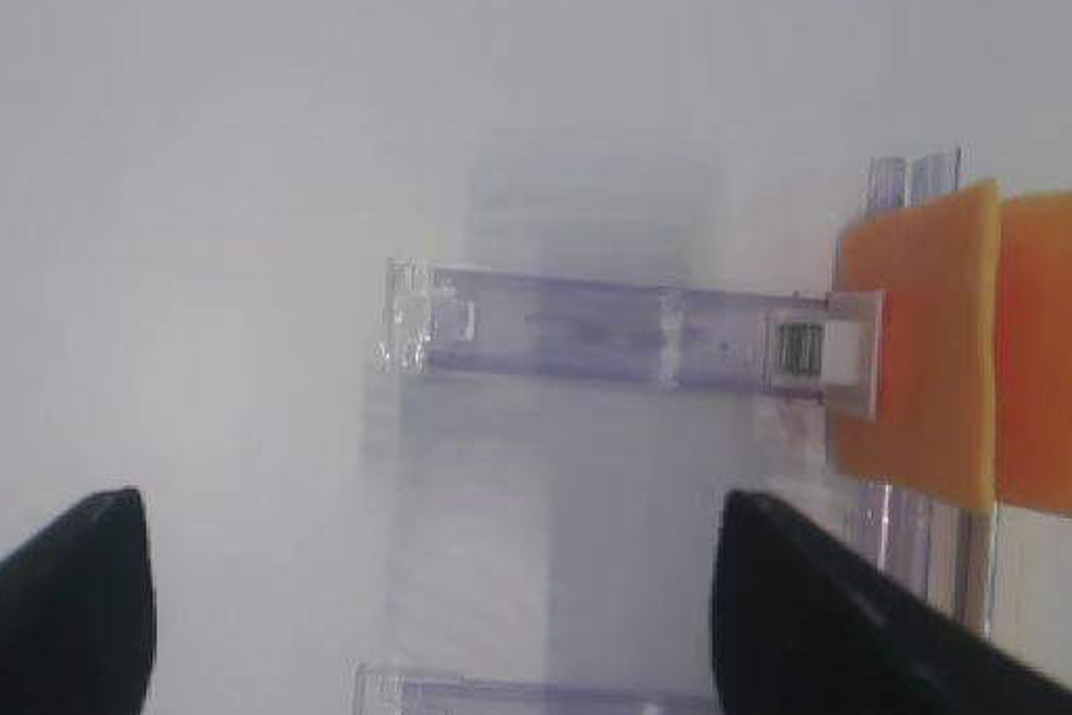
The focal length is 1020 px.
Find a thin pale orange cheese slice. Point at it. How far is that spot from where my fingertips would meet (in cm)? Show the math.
Where the fingertips would meet: pixel (434, 531), depth ≈ 12.1 cm
Thin pale orange cheese slice: pixel (933, 256), depth ≈ 28.3 cm
Forward = object depth − fingertip depth = 28.3 − 12.1 = 16.2 cm
Right of the fingertips ≈ 13.8 cm
Down from the fingertips ≈ -3.9 cm
Straight-line distance = √(forward² + right² + down²) = √(16.2² + 13.8² + (-3.9)²) = 21.6 cm
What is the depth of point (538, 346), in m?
0.351
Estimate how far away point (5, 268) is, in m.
0.349
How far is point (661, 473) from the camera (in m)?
0.352
